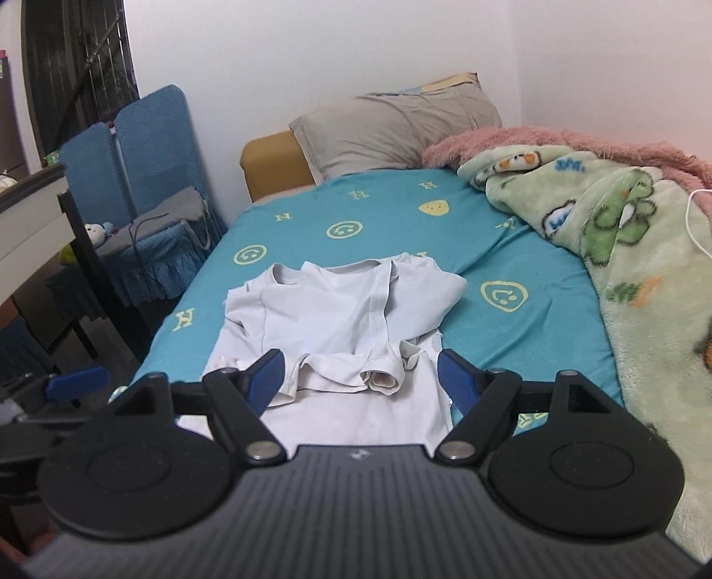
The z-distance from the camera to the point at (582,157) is 0.512m.
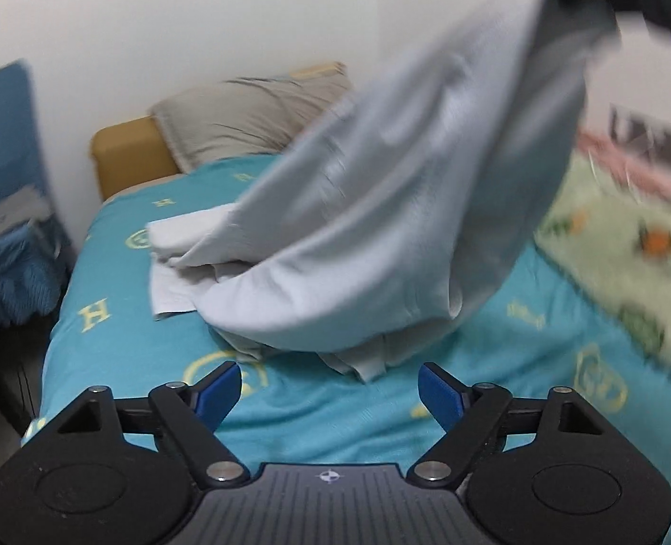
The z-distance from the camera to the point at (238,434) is 0.244m.
